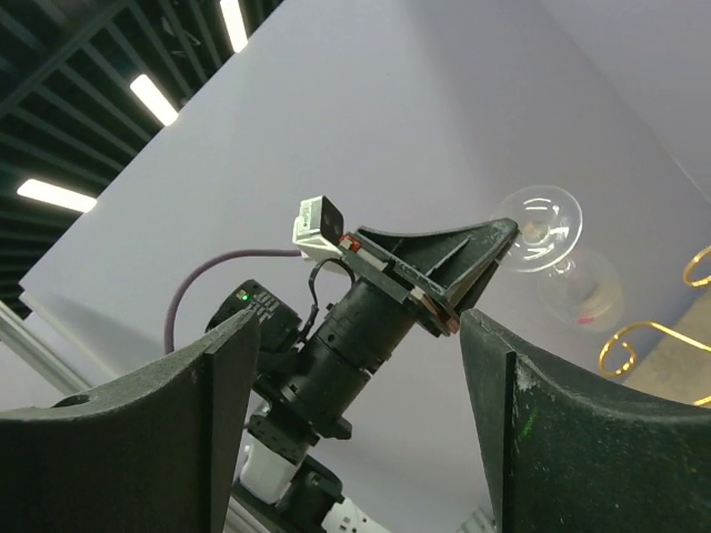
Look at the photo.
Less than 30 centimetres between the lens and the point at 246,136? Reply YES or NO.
NO

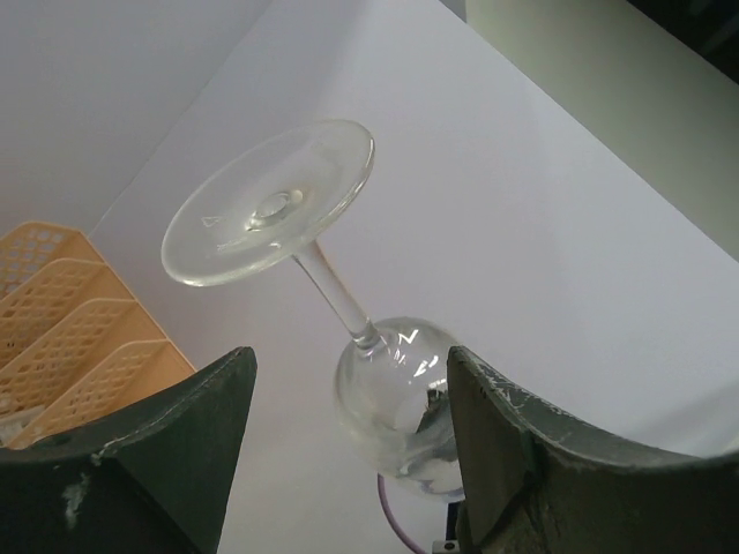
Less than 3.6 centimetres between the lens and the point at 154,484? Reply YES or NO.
NO

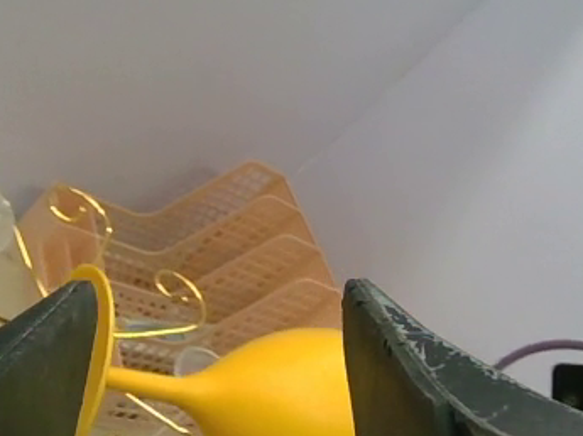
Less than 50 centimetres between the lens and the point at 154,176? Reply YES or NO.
NO

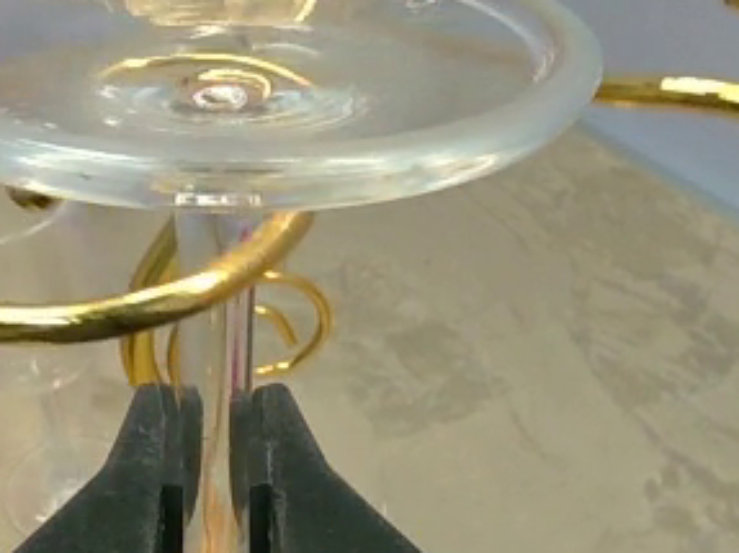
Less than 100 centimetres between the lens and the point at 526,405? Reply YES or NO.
YES

